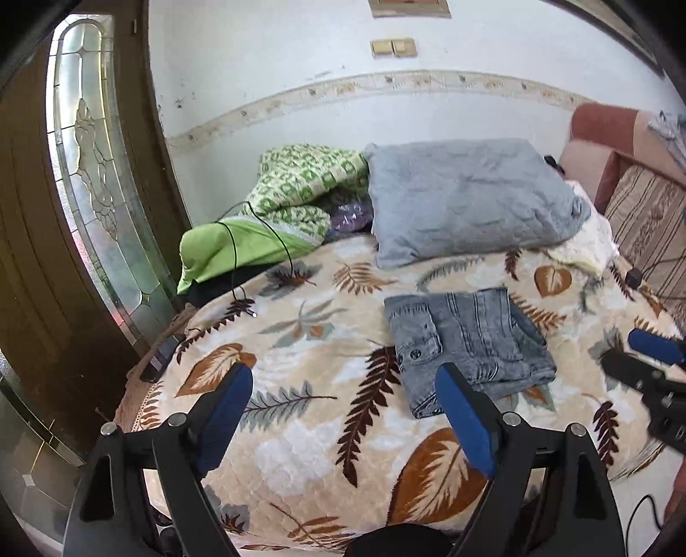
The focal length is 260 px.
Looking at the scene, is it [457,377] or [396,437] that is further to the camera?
[396,437]

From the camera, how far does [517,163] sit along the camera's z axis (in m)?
0.58

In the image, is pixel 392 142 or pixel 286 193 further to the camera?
pixel 392 142

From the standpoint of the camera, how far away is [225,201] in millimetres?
1093

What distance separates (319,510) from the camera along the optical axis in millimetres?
230

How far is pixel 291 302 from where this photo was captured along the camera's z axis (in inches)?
23.06

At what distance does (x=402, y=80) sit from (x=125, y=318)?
1356mm

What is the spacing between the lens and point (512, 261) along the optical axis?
0.57m

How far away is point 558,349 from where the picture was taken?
322mm

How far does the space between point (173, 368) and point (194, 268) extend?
0.964 ft

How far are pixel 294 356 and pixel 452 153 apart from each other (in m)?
0.69

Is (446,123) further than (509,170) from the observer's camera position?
Yes

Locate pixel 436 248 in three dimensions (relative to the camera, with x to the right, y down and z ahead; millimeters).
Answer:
(235, -115, 619)

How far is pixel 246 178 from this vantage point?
1.02m

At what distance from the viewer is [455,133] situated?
2.721 ft

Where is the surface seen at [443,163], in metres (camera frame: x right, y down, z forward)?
(0.288, -0.372, 0.639)

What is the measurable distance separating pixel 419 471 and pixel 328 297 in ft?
1.30

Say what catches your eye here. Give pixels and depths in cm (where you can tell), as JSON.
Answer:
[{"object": "rumpled green-and-cream patterned quilt", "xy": [300, 184], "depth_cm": 67.9}, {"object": "thin black cable", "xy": [235, 249]}, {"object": "quilted grey-blue pillow", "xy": [467, 202], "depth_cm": 58.0}]
